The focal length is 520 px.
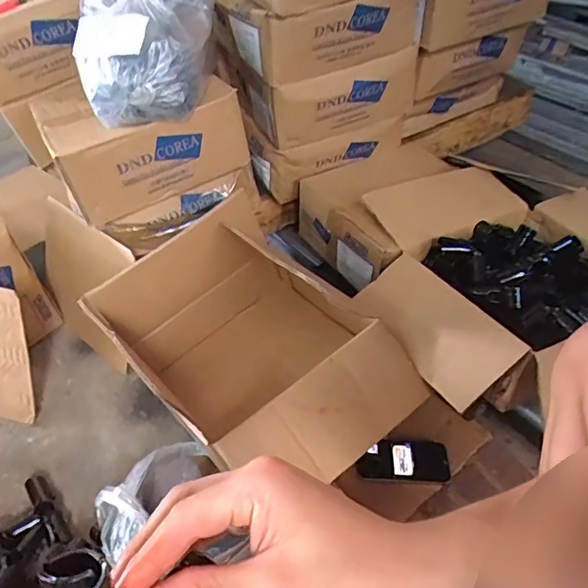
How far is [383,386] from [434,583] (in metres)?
0.495

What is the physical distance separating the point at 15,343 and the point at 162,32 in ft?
1.867

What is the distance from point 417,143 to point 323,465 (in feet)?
2.623

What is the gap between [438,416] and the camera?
886 millimetres

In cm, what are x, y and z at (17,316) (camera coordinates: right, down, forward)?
(-46.3, 3.7, 86.6)

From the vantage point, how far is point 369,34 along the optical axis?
96.3 cm

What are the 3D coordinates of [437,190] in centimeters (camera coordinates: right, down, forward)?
(27.4, -19.7, 98.6)

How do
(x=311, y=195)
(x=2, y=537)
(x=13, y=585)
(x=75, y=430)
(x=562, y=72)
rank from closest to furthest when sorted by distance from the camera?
(x=13, y=585), (x=2, y=537), (x=75, y=430), (x=311, y=195), (x=562, y=72)

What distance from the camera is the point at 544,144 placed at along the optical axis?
1623 millimetres

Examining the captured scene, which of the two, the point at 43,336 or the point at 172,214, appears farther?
the point at 43,336

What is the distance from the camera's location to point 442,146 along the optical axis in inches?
51.33

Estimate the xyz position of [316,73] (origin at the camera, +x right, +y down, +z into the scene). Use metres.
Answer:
(0.044, -0.429, 1.005)

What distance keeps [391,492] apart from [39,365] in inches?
27.64

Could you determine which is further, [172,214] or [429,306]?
[172,214]

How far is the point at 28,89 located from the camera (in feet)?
3.318

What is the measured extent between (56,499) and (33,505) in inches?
1.26

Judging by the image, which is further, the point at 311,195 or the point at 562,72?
the point at 562,72

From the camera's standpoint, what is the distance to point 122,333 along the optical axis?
0.850m

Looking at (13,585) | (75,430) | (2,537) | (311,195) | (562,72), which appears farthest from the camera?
(562,72)

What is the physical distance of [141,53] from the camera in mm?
802

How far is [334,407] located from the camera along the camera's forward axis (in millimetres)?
718

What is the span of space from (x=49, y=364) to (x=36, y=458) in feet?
0.679

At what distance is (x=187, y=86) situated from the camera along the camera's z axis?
0.832 meters
